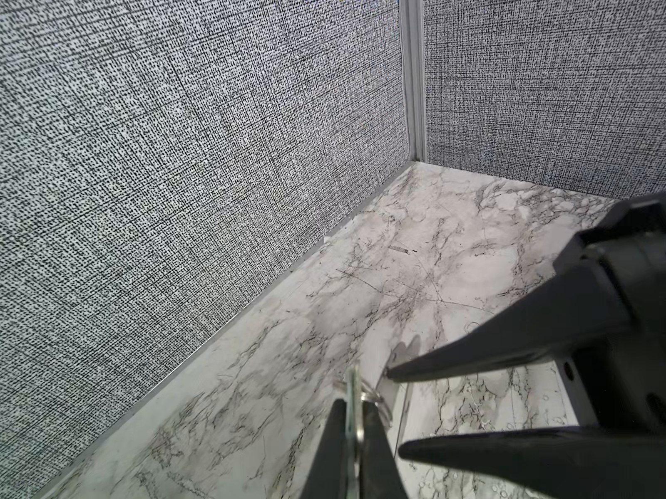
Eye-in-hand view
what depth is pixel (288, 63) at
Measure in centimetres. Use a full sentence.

Along the camera's viewing axis, pixel (288, 63) is 47.8 cm out.

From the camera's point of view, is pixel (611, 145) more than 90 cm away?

No.

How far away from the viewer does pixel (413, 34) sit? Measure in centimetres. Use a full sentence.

In camera coordinates, pixel (413, 34) has a depth of 62.2 cm.

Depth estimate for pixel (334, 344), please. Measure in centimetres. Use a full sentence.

From the viewpoint of this photo, pixel (334, 344) is 41.8 cm away.

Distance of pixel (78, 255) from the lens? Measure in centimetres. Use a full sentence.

Seen from the camera, pixel (78, 255) lies at a depth of 37.0 cm.

